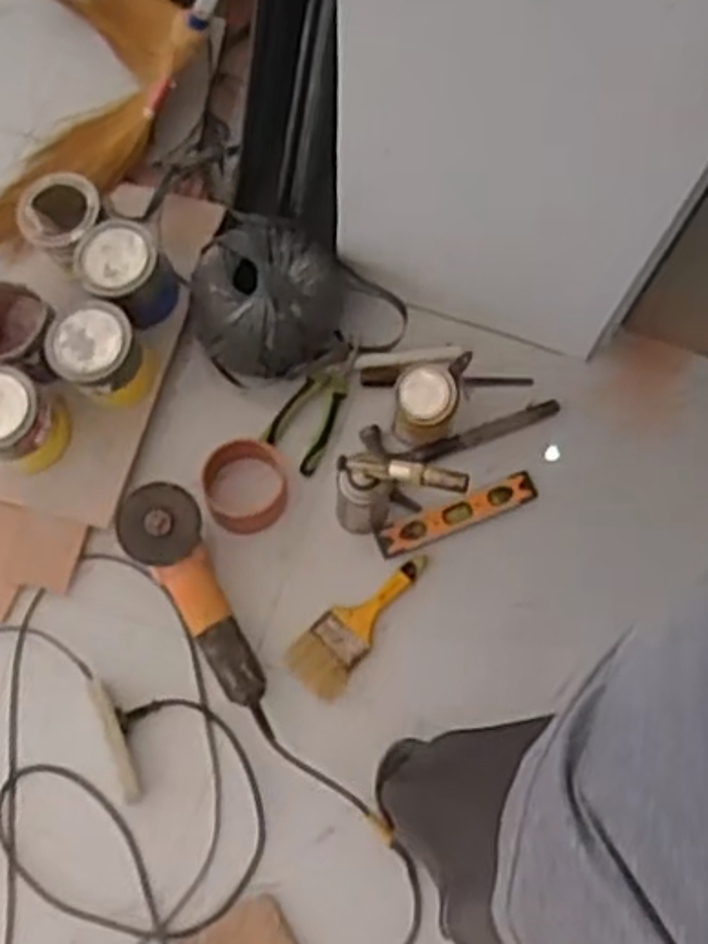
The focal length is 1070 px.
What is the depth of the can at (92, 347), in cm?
136.0
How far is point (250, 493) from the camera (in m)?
1.347
